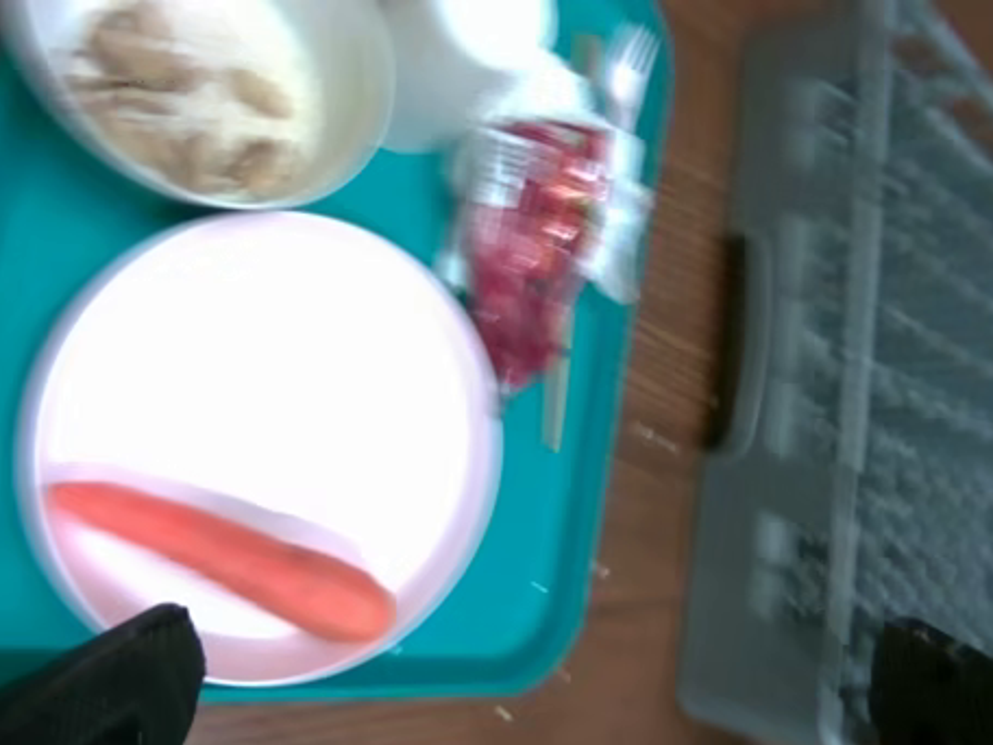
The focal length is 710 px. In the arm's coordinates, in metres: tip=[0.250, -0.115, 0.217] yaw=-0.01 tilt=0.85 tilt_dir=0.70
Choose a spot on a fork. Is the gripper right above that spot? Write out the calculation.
Fork: at (634, 44)
Going straight down, the gripper lands at: (160, 511)
Gap right in the image ≈ 0.247 m
Gap up in the image ≈ 0.263 m
Image right, in the arm's axes = (cos(yaw), sin(yaw)) = (cos(-0.01), sin(-0.01)) = (1.000, -0.010)
Image up, in the arm's axes = (-sin(yaw), cos(yaw)) = (0.010, 1.000)
Move = gap right * image right + gap up * image up = 0.247 * (1.000, -0.010) + 0.263 * (0.010, 1.000) = (0.250, 0.261) m
Goal = tip + move = (0.250, -0.115) + (0.250, 0.261) = (0.500, 0.146) m
Length of the move = sqrt(0.250^2 + 0.261^2) = 0.361 m
Lined up (within 0.02 m)? 0.361 >= 0.02, so no
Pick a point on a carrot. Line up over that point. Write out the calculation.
Carrot: at (297, 580)
Going straight down, the gripper lands at: (160, 511)
Gap right in the image ≈ 0.044 m
Gap up in the image ≈ -0.028 m
Image right, in the arm's axes = (cos(yaw), sin(yaw)) = (cos(-0.01), sin(-0.01)) = (1.000, -0.010)
Image up, in the arm's axes = (-sin(yaw), cos(yaw)) = (0.010, 1.000)
Move = gap right * image right + gap up * image up = 0.044 * (1.000, -0.010) + (-0.028) * (0.010, 1.000) = (0.044, -0.028) m
Goal = tip + move = (0.250, -0.115) + (0.044, -0.028) = (0.294, -0.143) m
Length of the move = sqrt(0.044^2 + (-0.028)^2) = 0.052 m
Already lined up (within 0.02 m)? 0.052 >= 0.02, so no
